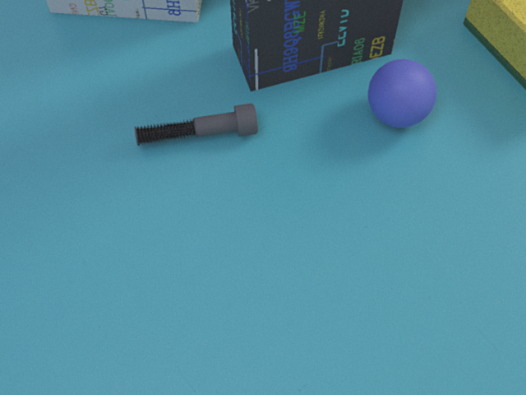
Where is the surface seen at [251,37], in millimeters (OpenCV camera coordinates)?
(-6, -90, 445)

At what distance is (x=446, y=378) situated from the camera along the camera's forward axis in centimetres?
40.5

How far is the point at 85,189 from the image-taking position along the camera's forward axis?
45.8 centimetres

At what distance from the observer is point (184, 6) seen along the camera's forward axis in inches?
19.76

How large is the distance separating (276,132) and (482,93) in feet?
0.429

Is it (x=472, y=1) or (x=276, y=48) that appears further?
(x=472, y=1)

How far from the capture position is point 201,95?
48.9cm

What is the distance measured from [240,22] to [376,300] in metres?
0.176

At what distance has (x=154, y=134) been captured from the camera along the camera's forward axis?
0.461m

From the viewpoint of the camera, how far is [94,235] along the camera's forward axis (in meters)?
0.444

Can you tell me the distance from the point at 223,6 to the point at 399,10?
122 mm

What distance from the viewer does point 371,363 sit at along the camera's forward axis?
0.409 metres

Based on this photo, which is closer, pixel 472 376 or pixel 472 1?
pixel 472 376

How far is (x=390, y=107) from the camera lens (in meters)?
0.450

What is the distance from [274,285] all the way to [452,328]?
0.318 ft

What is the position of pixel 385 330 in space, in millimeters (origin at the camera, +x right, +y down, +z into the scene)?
(65, 70, 417)

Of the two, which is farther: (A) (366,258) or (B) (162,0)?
(B) (162,0)
